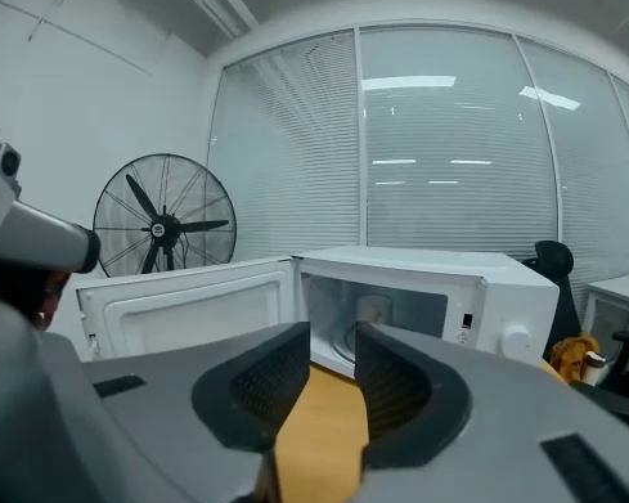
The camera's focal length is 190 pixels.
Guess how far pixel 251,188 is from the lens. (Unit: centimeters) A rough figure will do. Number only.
112
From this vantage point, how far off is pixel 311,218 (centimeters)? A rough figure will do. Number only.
100
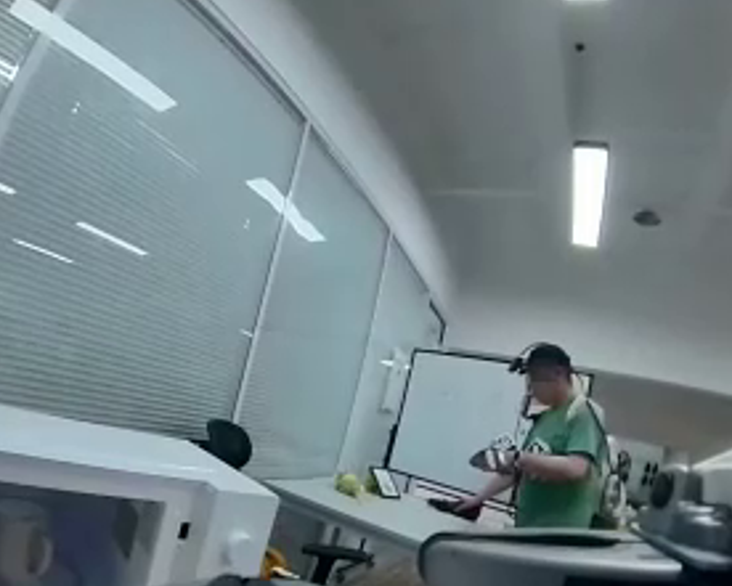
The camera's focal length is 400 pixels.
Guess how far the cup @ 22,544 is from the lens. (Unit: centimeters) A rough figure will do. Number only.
30
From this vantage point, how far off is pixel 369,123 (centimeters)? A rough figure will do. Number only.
244
